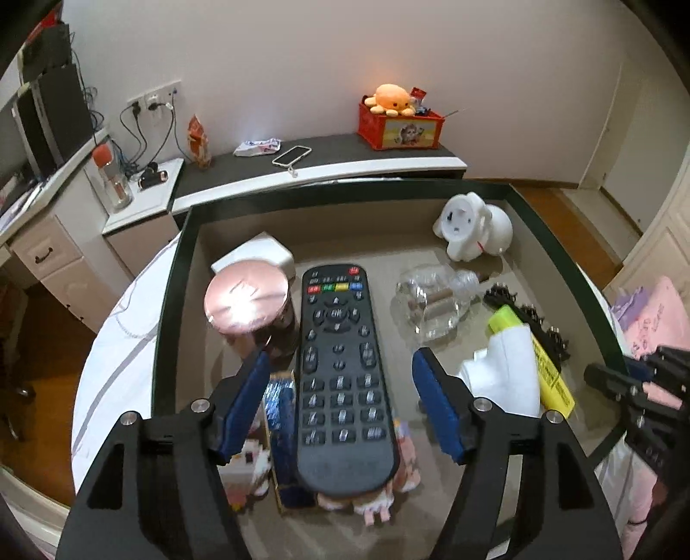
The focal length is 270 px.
what is distance of pixel 133,248 to the camera
Options: 30 inches | 64 inches | 14 inches
30 inches
what is distance of pixel 376,212 to the camera
Options: 4 inches | 8 inches
8 inches
what is distance of pixel 182,364 to the camera
Options: 5 inches | 3 inches
5 inches
what is distance of pixel 217,209 to the camera
Options: 7 inches | 10 inches
7 inches
what is distance of pixel 321,368 to the camera
Options: 5 inches | 3 inches
5 inches
what is distance of pixel 460,243 to the camera
Options: 11 inches | 26 inches | 17 inches | 7 inches
7 inches
